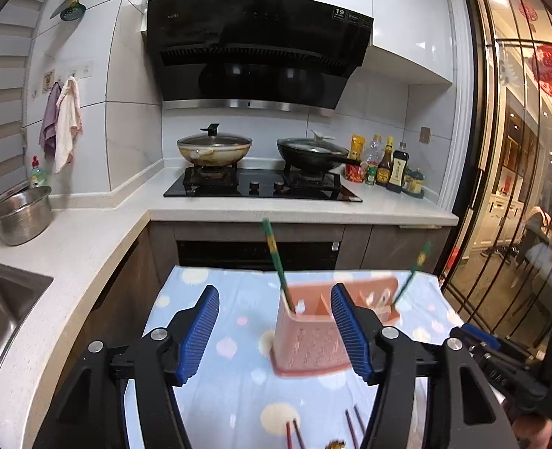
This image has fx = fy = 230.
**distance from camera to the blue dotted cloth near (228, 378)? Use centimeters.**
28.6 cm

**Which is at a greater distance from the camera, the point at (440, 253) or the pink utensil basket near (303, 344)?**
the point at (440, 253)

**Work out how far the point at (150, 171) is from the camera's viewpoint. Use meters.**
0.956 m

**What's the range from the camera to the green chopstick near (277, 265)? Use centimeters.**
27.3 cm

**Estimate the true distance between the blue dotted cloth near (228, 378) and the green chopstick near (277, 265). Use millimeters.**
195 mm

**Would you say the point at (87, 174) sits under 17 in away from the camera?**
no

